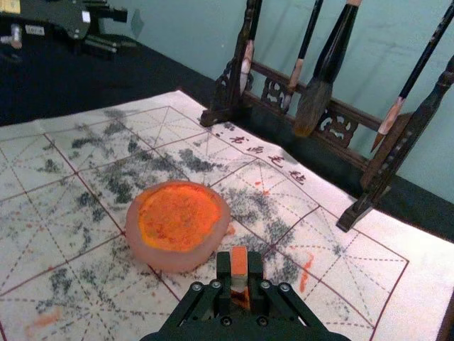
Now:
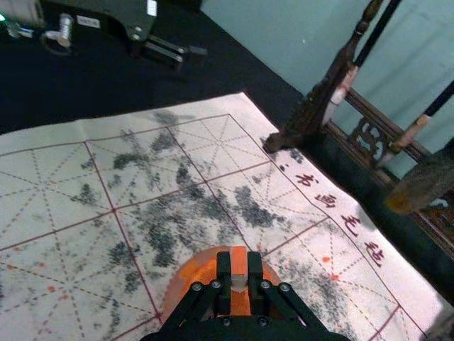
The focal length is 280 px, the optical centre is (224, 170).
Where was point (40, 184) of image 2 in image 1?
[7, 163]
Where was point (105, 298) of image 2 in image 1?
[76, 227]
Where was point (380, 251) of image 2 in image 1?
[302, 175]
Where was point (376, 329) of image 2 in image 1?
[300, 217]
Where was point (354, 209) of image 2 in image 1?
[278, 152]
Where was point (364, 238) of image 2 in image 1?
[288, 168]
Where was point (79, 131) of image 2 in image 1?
[38, 127]
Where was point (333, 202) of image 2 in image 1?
[261, 150]
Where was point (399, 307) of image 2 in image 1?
[319, 206]
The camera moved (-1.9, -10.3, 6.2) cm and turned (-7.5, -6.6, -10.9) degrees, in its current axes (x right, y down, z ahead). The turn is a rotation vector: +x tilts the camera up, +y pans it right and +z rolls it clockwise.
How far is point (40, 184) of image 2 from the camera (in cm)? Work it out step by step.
Match in image 1: (7, 163)
Lens distortion: small
Without the rotation = (7, 163) rotated by (7.5, 6.6, 10.9) degrees = (59, 92)
Shift in y = 92 - 184 = -92 px
Pixels from centre = 92 - 170 = -78 px
Depth = (focal length × move down - pixels from centre × move ahead) / shift = (280 × (-10.3) - (-78) × 6.2) / (-92) = (-2884 - (-483.6)) / (-92) = -2400.4 / (-92) = 26.1 cm
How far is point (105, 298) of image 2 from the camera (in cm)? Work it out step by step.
Match in image 1: (76, 227)
Lens distortion: small
Without the rotation = (76, 227) rotated by (7.5, 6.6, 10.9) degrees = (112, 164)
Shift in y = 164 - 298 = -134 px
Pixels from centre = 164 - 170 = -6 px
Depth = (focal length × move down - pixels from centre × move ahead) / shift = (280 × (-10.3) - (-6) × 6.2) / (-134) = (-2884 - (-37.2)) / (-134) = -2846.8 / (-134) = 21.2 cm
